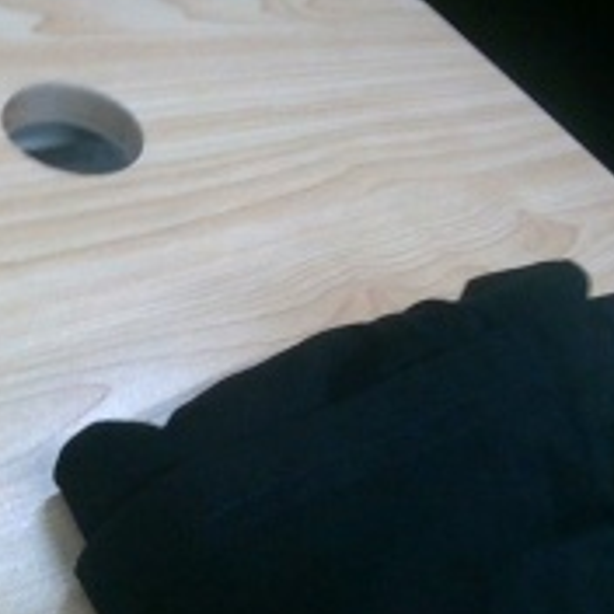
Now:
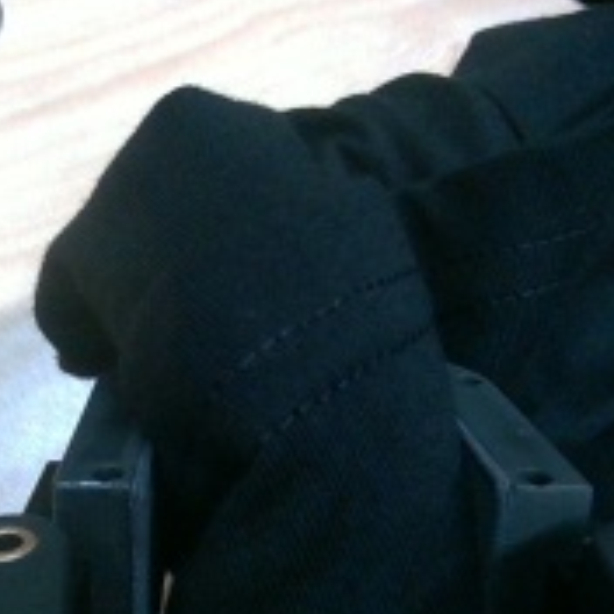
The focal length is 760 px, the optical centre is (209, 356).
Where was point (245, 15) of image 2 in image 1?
[345, 165]
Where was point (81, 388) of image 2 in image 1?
hidden
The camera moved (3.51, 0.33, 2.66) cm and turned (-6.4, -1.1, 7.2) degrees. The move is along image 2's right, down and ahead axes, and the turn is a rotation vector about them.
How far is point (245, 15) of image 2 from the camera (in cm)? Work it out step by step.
In image 1: (345, 165)
Lens distortion: small
With the camera's turn undone = (345, 165) rotated by (6.4, 1.1, -7.2) degrees = (334, 54)
Disparity in x = 334 - 245 = 89 px
Pixels from centre = 334 - 209 = 125 px
Depth = (focal length · move right - pixels from centre · move ahead) / disparity = (760 · 3.51 - 125 · 2.66) / 89 = (2667.6 - 332.5) / 89 = 2335.1 / 89 = 26.2 cm
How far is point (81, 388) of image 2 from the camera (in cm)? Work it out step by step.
In image 1: hidden, so can't triangulate
Depth ≈ 17.2 cm
